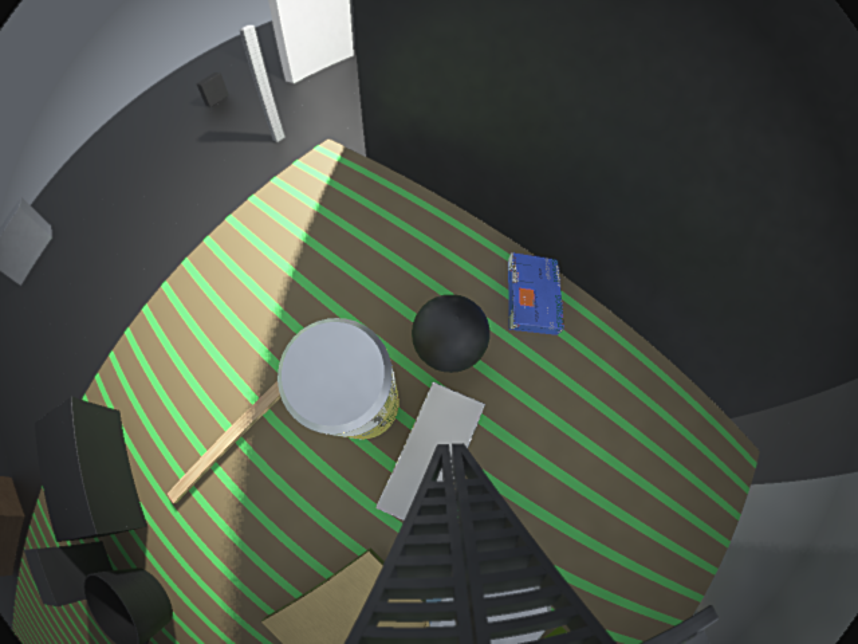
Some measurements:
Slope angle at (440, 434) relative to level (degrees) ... 0
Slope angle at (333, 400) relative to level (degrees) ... 0
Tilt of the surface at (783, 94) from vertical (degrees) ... 0
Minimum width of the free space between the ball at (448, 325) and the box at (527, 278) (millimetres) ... 34
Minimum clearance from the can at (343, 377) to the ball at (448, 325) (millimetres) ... 29
